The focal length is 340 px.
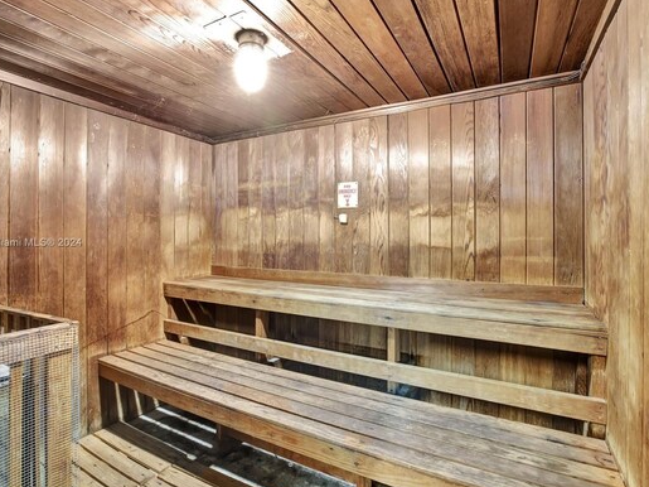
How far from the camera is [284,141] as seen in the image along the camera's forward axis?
2.96 meters

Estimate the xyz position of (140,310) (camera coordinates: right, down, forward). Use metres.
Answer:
(-1.46, 0.53, 2.72)

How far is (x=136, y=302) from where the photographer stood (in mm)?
2696

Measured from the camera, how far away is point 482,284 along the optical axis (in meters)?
2.19

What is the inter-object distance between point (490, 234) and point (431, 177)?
0.54m

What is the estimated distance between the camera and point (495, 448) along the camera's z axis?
4.51 feet

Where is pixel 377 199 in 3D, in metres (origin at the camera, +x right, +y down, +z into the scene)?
(0.39, -0.32, 2.56)

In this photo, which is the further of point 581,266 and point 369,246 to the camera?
point 369,246

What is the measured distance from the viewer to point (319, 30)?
62.4 inches

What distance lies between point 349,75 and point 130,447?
9.06 feet

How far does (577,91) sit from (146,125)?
117 inches

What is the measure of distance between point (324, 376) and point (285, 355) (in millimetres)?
646

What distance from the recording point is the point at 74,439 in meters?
1.75

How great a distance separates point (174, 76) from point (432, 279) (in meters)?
2.07

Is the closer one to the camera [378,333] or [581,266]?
[581,266]

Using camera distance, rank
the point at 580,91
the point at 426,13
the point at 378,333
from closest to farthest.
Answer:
the point at 426,13
the point at 580,91
the point at 378,333

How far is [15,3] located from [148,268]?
1.84m

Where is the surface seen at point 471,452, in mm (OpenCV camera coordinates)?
(578, 818, 1350)

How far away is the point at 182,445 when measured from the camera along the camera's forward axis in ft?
7.73

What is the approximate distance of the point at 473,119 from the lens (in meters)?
2.23

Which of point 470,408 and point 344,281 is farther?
point 344,281

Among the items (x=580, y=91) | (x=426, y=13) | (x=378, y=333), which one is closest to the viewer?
(x=426, y=13)

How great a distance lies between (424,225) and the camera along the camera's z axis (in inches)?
94.0
